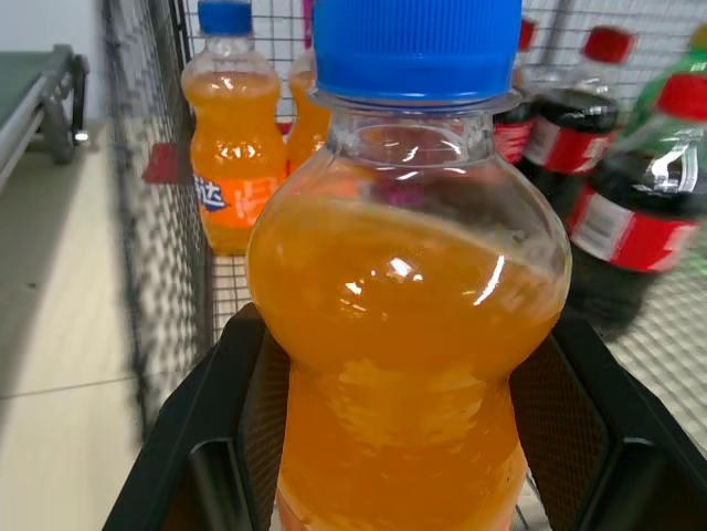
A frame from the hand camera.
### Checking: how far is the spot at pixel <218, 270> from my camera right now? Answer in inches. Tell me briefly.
The distance between the lens and the spot at pixel <218, 270> is 12.1 in.

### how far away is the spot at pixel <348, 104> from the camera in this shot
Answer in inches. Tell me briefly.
Measured from the camera, the spot at pixel <348, 104> is 2.6 in away.

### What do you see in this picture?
I see a blue-capped bottle of orange liquid between two black gripper fingers, with more orange drinks and red-capped bottles of dark soda behind it in a wire mesh enclosure, and a pale floor to the left.

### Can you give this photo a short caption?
A gripper closes around a blue-capped bottle of orange drink in a wire mesh basket.

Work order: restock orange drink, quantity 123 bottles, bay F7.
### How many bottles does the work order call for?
The work order calls for 123 bottles.

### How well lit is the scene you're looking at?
It's brightly lit, with shiny white highlights on the bottle in front.

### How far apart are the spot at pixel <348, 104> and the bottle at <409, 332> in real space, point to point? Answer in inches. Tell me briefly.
Between the spot at pixel <348, 104> and the bottle at <409, 332>, the distance is 1.4 in.

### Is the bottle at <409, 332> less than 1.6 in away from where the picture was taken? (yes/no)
No

